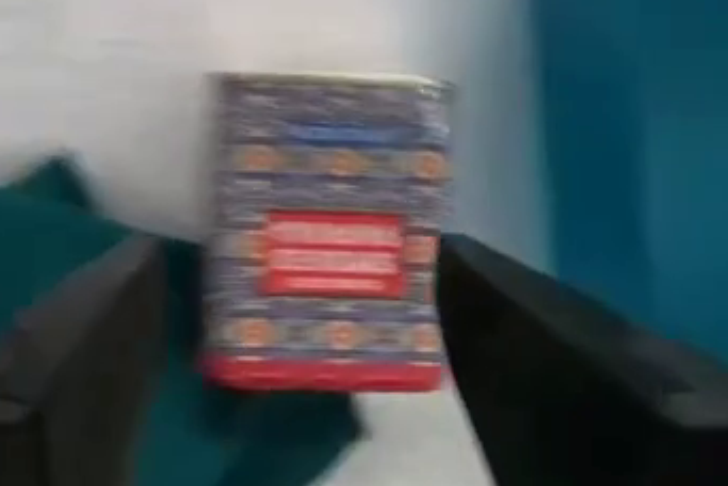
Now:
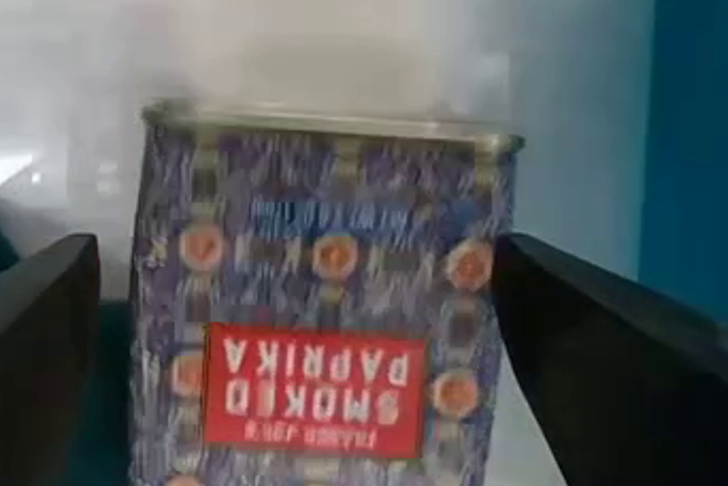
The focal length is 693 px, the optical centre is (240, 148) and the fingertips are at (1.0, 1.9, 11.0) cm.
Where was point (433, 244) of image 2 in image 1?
[403, 151]
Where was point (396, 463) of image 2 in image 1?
[391, 300]
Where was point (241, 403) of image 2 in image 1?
[290, 263]
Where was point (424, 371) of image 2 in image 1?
[404, 236]
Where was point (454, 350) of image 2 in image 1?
[421, 221]
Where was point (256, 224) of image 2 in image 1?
[293, 142]
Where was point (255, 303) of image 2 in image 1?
[295, 194]
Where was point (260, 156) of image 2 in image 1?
[292, 98]
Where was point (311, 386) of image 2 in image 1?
[334, 250]
